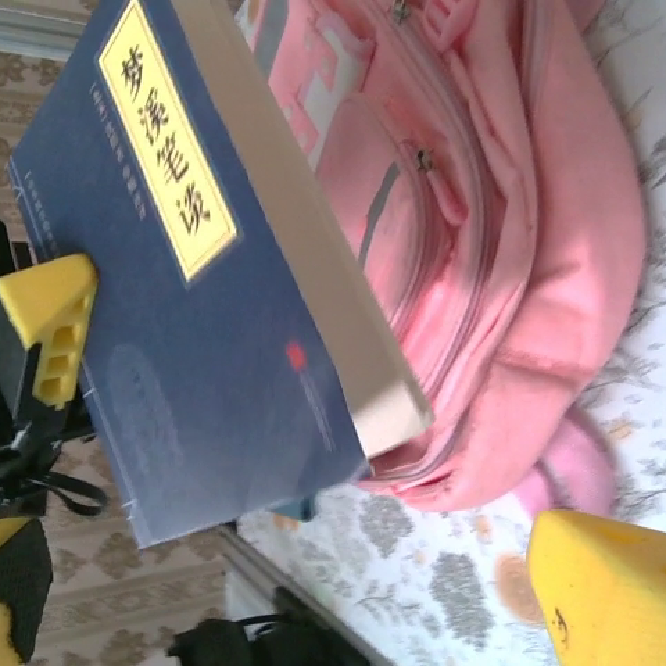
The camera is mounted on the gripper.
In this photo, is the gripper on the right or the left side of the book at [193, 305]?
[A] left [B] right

B

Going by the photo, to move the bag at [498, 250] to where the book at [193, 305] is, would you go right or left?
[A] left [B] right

A

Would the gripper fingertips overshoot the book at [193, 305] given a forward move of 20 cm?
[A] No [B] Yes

B

